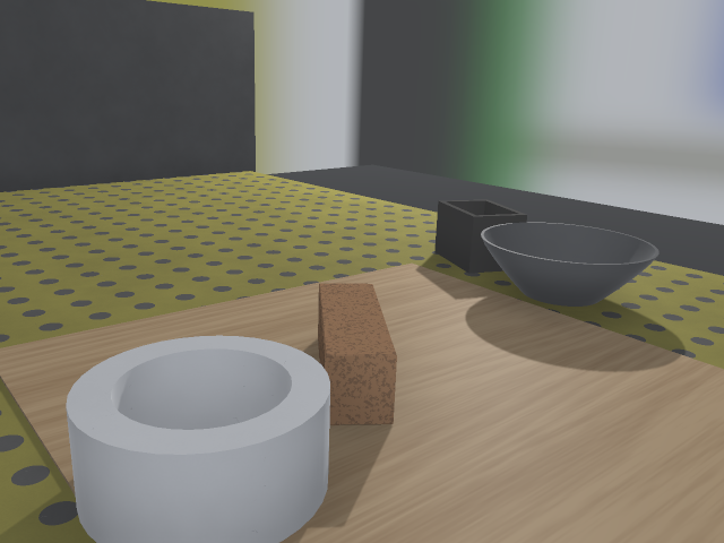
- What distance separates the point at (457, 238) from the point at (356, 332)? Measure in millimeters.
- 311 millimetres
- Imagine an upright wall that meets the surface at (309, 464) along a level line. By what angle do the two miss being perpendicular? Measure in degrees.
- 90°
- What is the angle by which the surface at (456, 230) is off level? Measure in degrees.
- 90°
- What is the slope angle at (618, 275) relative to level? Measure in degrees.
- 54°
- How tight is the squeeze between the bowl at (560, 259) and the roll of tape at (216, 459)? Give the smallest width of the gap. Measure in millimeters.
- 252 millimetres
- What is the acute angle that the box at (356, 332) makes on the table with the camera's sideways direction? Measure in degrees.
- 85°
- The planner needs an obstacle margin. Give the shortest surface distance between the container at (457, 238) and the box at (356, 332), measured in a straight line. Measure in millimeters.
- 202 millimetres
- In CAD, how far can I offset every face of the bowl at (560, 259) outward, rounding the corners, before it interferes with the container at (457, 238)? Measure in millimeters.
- 6 millimetres
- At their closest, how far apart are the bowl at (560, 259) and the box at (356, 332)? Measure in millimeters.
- 132 millimetres
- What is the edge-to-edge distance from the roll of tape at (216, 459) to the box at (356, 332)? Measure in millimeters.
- 16 millimetres
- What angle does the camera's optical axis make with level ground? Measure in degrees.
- 17°
